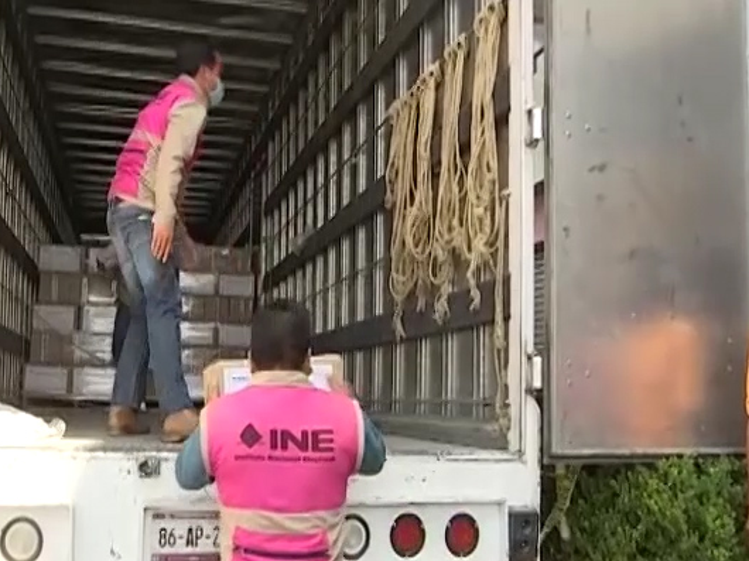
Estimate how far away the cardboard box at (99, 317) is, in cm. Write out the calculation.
Endpoints: (81, 319), (114, 319)
True span: about 29.2 cm
Apparent span = 114 - 81 = 33 px
Focal length: about 1040 px
Depth = focal length * true span / apparent span = 1040 * 29.2 / 33 = 920.2 cm
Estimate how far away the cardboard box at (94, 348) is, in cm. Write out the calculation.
Endpoints: (71, 348), (111, 348)
True span: about 34.4 cm
Apparent span = 111 - 71 = 40 px
Depth = focal length * true span / apparent span = 1040 * 34.4 / 40 = 894.4 cm
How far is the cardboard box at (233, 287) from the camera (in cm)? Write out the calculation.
Endpoints: (217, 285), (254, 286)
True span: about 32.8 cm
Apparent span = sqrt((254 - 217)^2 + (286 - 285)^2) = 37 px
Depth = focal length * true span / apparent span = 1040 * 32.8 / 37 = 921.9 cm
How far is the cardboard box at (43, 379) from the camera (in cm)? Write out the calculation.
Endpoints: (22, 380), (70, 380)
True span: about 40.0 cm
Apparent span = 70 - 22 = 48 px
Depth = focal length * true span / apparent span = 1040 * 40.0 / 48 = 866.7 cm
